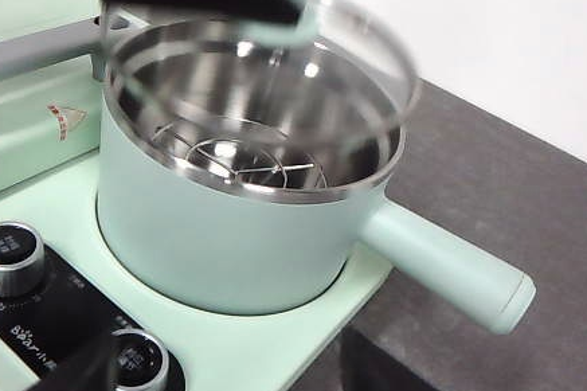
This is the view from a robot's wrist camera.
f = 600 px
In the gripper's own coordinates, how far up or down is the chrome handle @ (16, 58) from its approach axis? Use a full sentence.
The gripper's vertical error to the chrome handle @ (16, 58), expressed in its own frame, is 2.9 cm up.

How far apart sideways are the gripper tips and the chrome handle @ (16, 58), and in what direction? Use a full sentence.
For the fingers to line up with the chrome handle @ (16, 58), the hand should shift 11.0 cm left.

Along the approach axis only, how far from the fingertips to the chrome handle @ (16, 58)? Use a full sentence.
The axial distance from the jaws to the chrome handle @ (16, 58) is 21.6 cm.

